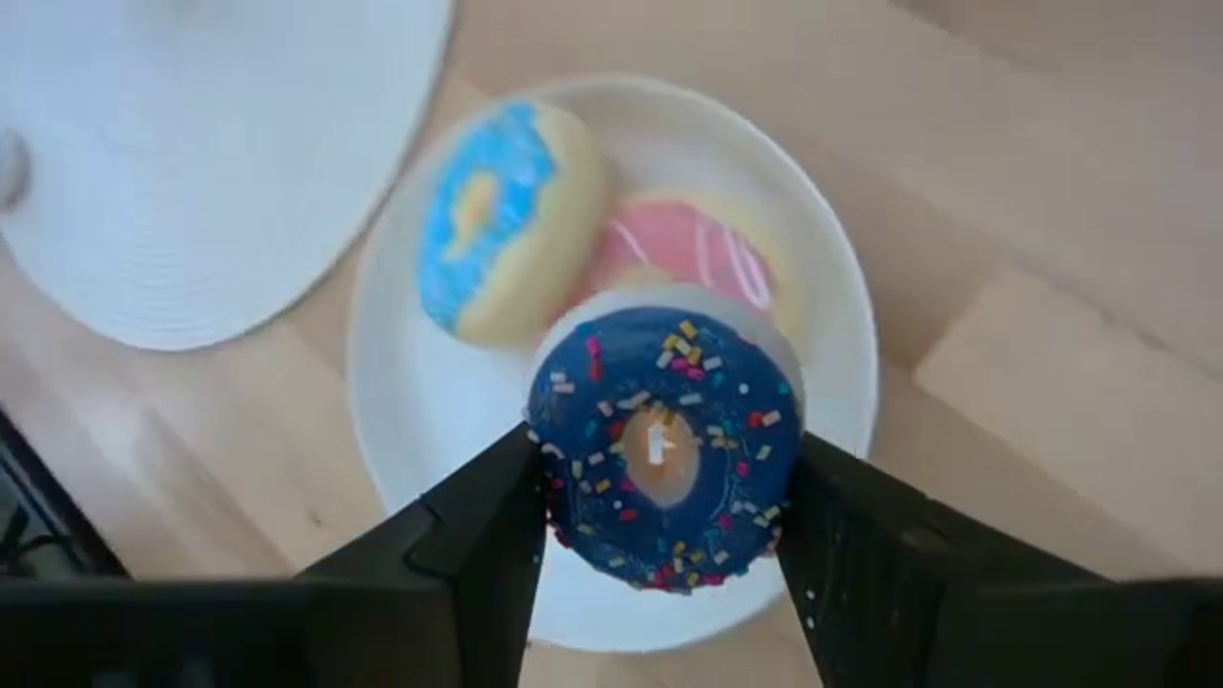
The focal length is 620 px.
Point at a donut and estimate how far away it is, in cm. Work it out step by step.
Pixel: (516, 213)
Endpoints: (471, 342), (553, 107)
Size in the image = sqrt((553 - 471)^2 + (342 - 107)^2) = 249 px
Physical size ≈ 7.7 cm
Depth = focal length * physical size / size in the image = 620 * 7.7 / 249 = 19.2 cm
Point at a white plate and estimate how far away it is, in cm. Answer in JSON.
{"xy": [434, 388], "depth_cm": 25.6}
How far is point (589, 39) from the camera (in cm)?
23.1
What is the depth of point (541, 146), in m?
0.183
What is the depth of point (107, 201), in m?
0.341
